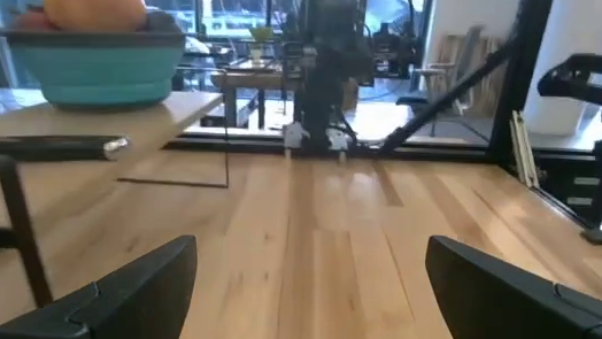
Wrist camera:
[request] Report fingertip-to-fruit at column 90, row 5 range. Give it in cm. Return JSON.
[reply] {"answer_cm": 34.8}
